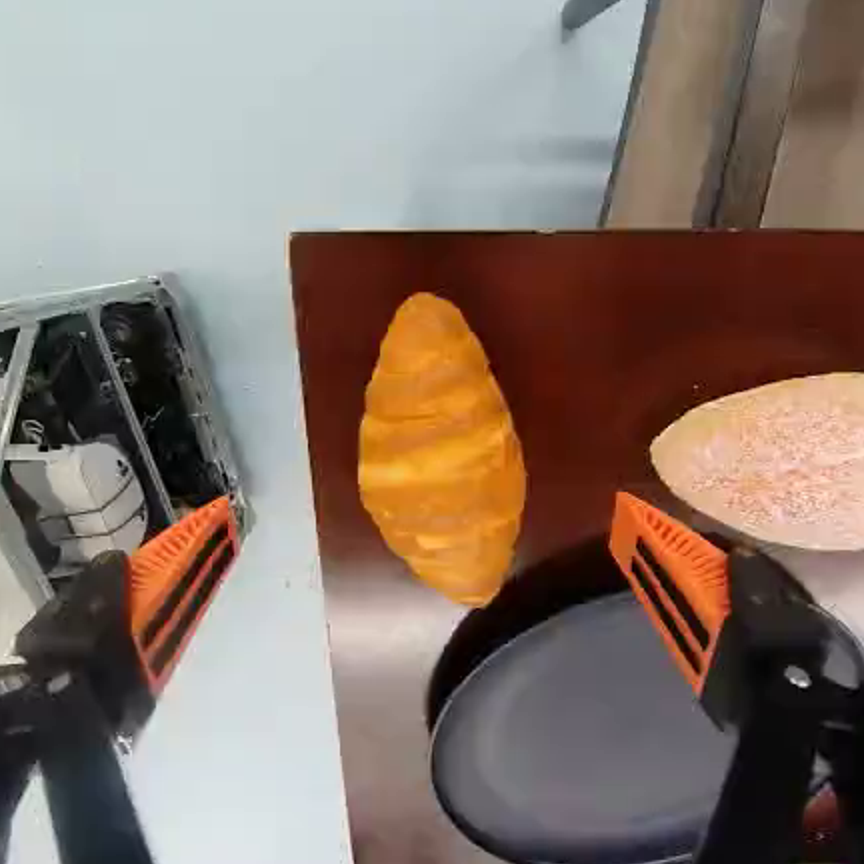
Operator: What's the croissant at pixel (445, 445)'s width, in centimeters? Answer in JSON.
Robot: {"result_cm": 6.3}
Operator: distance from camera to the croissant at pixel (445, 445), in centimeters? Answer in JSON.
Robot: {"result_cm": 17.2}
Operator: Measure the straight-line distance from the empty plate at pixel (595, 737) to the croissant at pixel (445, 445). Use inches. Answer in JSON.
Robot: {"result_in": 9.3}
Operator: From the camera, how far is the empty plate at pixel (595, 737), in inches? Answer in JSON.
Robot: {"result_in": 11.2}
